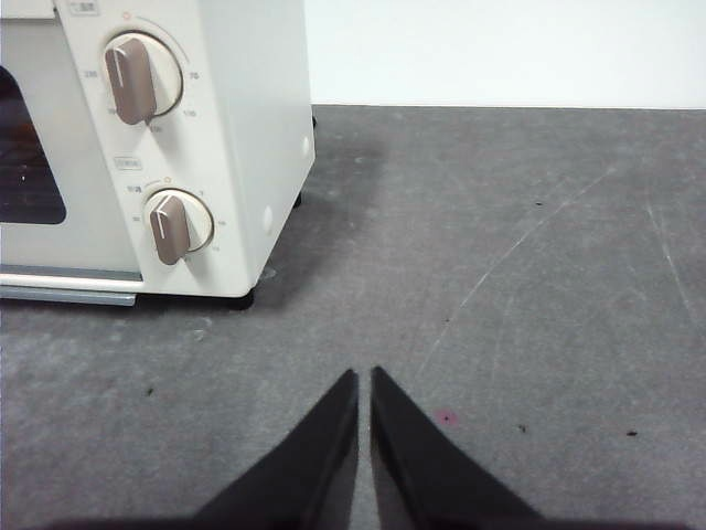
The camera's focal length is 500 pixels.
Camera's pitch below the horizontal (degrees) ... 34 degrees
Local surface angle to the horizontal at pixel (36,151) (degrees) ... 89 degrees
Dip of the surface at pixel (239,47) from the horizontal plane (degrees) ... 90 degrees
